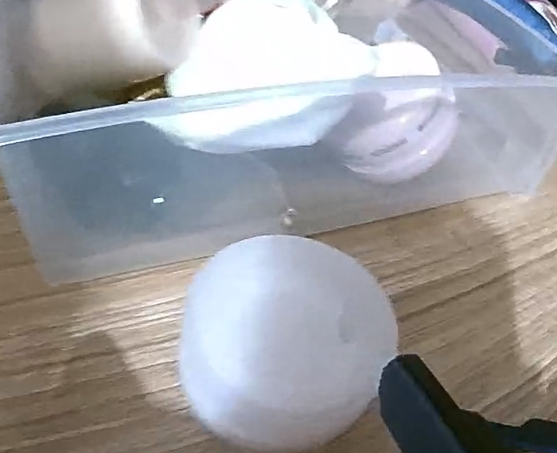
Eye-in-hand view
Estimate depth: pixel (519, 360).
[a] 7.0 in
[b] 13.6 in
[a]
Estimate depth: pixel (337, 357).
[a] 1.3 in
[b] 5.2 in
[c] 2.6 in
[b]
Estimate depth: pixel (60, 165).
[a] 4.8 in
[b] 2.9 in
[a]
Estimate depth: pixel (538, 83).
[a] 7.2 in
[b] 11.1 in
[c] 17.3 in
[a]
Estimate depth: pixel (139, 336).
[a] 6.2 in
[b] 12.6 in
[a]
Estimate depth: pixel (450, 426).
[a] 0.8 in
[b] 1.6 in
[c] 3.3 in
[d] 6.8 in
[c]
